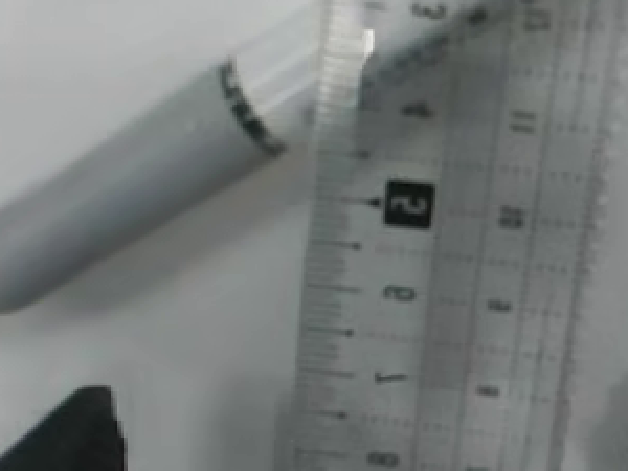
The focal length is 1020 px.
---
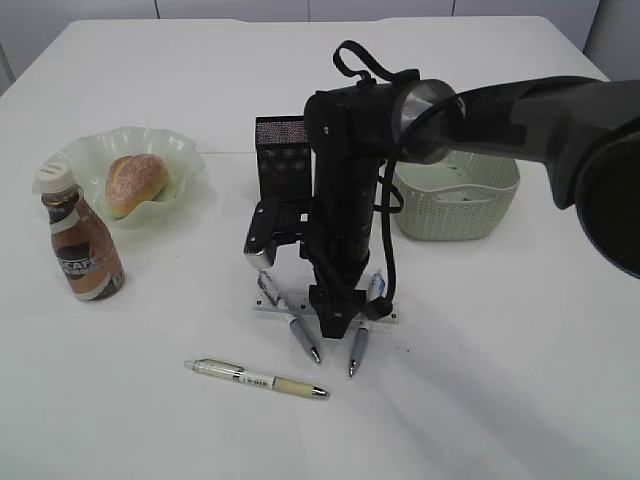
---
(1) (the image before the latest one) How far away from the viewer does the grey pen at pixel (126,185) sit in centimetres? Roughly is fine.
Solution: 11
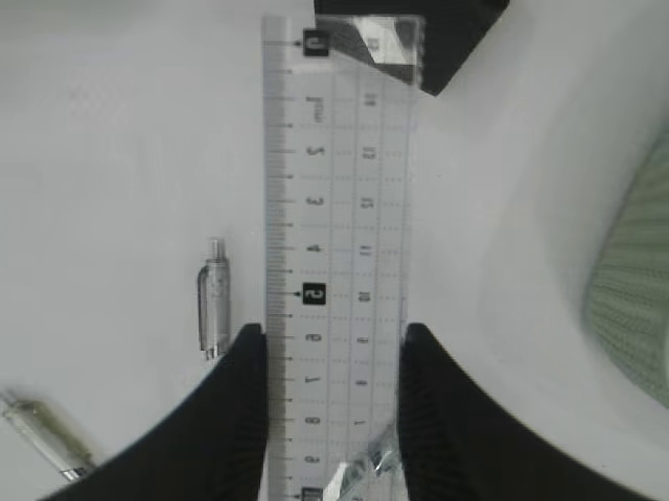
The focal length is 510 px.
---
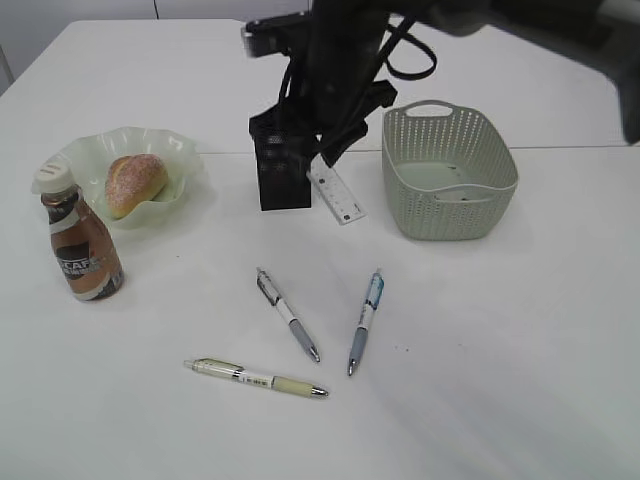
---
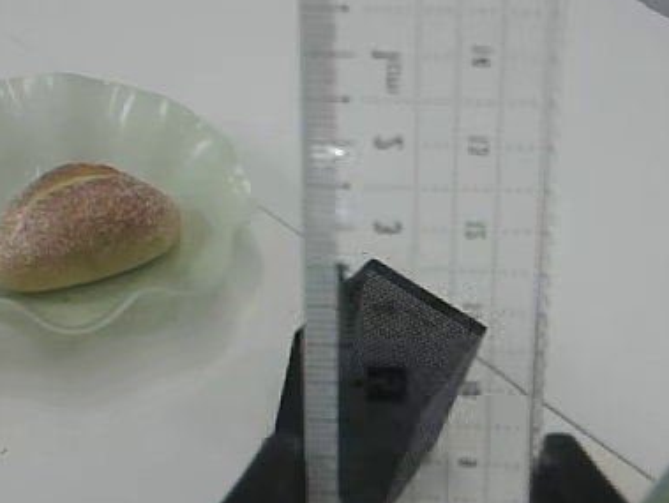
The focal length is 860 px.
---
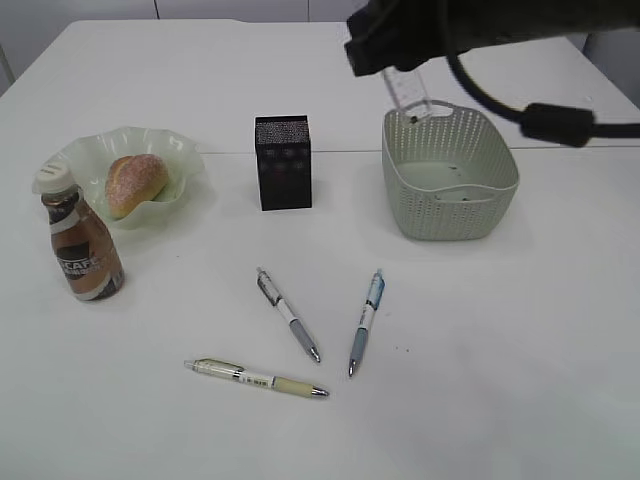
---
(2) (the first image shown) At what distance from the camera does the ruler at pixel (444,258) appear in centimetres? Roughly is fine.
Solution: 11
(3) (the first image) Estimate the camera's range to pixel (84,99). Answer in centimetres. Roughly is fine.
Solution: 12
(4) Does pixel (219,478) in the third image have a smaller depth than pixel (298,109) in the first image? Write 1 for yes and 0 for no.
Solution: 1
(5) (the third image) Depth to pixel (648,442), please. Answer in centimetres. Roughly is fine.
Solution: 28
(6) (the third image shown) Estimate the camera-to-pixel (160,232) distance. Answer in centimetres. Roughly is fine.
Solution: 28
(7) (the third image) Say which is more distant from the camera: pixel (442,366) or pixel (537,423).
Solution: pixel (537,423)
